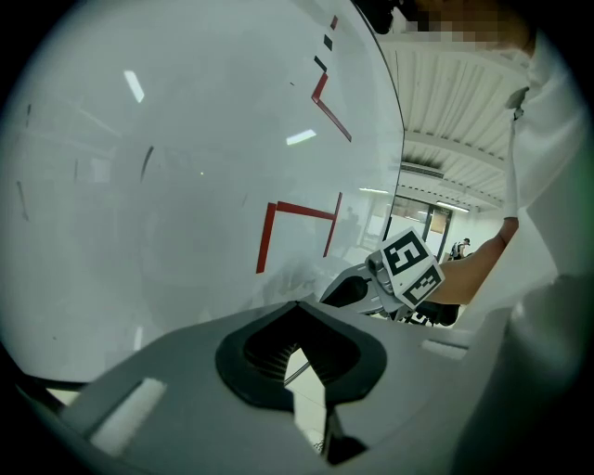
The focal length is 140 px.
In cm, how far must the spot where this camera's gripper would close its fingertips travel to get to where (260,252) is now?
7.2

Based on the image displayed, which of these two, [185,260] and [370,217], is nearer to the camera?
[185,260]

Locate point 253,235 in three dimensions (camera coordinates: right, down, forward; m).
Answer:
(-0.044, -0.001, 0.137)

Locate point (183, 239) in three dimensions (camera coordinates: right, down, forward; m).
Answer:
(-0.087, 0.003, 0.090)

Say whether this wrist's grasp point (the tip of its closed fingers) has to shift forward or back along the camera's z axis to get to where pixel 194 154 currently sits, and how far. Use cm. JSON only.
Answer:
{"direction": "back", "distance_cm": 3.2}

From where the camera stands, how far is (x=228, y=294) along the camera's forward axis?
133 mm

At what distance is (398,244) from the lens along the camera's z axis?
6.85 inches

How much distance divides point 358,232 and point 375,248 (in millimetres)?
346

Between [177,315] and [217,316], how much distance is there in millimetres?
43

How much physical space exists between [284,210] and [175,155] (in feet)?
0.372

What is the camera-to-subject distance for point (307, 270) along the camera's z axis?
23.2 centimetres

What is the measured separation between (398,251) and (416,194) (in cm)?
459.8

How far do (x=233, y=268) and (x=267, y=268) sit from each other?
44 mm

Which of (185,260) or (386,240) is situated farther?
(386,240)

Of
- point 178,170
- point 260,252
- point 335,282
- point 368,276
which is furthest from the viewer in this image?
point 335,282

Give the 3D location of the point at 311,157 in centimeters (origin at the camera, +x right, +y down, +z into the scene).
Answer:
(1.7, -9.9, 16.1)

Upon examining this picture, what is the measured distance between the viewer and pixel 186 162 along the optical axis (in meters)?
0.076

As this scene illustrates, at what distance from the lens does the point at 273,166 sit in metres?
0.129

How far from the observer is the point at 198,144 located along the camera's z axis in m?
0.077

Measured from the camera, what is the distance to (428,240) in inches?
126.39

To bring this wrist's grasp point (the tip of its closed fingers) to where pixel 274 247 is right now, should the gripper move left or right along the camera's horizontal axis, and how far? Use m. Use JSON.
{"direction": "left", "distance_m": 0.035}

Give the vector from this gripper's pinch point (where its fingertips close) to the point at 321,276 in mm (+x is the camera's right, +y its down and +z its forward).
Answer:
(41, 28, 169)

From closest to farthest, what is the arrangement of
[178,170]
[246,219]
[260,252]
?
[178,170] → [246,219] → [260,252]

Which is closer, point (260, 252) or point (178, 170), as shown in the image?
point (178, 170)

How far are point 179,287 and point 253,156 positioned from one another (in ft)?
0.427

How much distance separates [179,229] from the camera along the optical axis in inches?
3.38

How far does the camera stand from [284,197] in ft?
0.495
